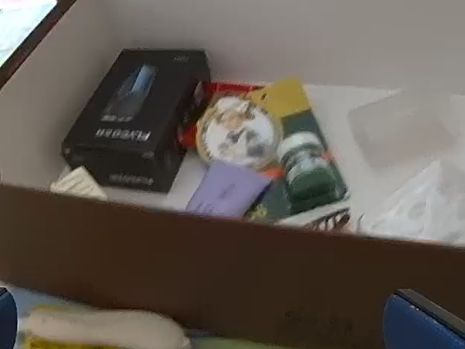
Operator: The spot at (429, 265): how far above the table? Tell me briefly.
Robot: Relative to the table, the height of the spot at (429, 265) is 10.5 cm.
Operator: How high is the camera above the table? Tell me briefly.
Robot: The camera is 30.5 cm above the table.
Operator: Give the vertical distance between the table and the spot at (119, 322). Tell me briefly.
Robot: Measured up from the table, the spot at (119, 322) is at 2.4 cm.
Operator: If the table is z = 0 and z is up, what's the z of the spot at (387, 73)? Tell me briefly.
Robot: Relative to the table, the height of the spot at (387, 73) is 1.9 cm.
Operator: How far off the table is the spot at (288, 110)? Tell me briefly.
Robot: The spot at (288, 110) is 2.2 cm above the table.
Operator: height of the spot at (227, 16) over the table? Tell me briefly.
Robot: Relative to the table, the height of the spot at (227, 16) is 6.8 cm.
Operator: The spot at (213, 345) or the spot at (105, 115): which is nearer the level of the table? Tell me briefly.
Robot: The one that's lower is the spot at (213, 345).
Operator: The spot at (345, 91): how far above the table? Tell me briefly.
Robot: The spot at (345, 91) is 0.0 cm above the table.
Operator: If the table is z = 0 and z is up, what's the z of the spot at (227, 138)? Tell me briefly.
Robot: Relative to the table, the height of the spot at (227, 138) is 1.7 cm.
